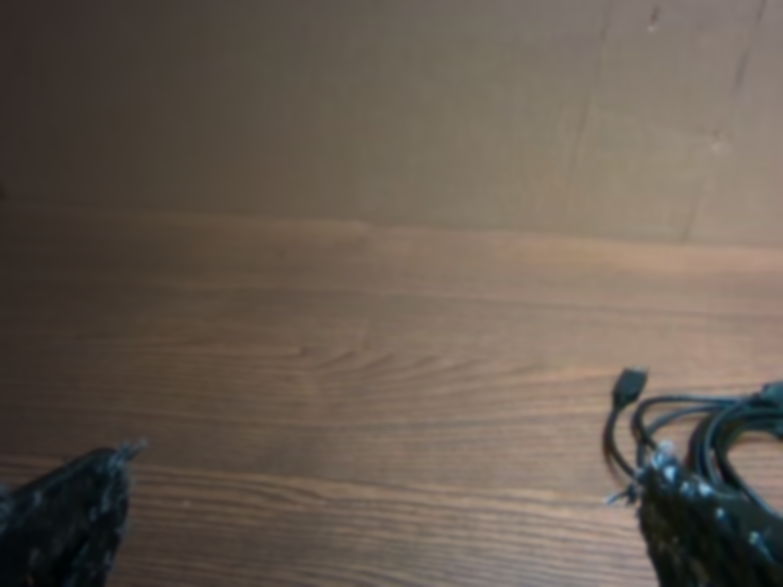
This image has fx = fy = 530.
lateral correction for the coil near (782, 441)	right
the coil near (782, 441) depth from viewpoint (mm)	340
